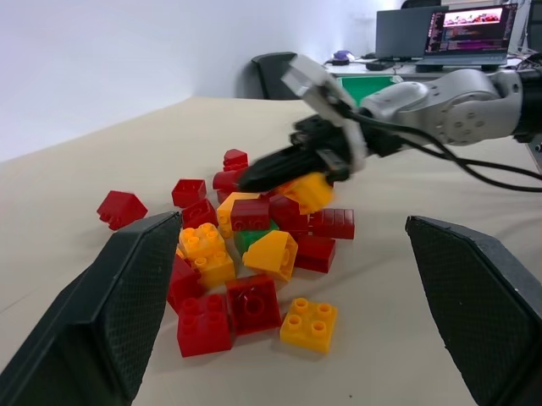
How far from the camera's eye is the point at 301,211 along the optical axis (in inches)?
11.13

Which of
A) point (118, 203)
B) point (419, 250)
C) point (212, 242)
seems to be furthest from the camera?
point (118, 203)

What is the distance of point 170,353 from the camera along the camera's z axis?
0.214m

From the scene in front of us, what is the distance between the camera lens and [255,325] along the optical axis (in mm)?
217

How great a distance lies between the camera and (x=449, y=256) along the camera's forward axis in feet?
0.263

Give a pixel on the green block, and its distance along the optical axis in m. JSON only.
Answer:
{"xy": [255, 238], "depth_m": 0.272}

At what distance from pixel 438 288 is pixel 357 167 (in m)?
0.205

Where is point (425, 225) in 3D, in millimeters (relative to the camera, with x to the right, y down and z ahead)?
(44, 6, 93)

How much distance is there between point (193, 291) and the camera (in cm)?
24.1

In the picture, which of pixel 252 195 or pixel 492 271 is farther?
pixel 252 195

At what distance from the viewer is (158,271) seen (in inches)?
3.21

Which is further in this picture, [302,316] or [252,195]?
[252,195]

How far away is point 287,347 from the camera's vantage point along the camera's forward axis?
0.213m

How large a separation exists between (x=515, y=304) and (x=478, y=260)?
0.038 ft

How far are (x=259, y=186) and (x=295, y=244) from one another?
0.059 m

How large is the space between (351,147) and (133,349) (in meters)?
0.238

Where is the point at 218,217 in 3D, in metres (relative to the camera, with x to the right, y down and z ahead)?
(-0.049, 0.012, 0.308)

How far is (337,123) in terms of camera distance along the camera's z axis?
0.265 meters
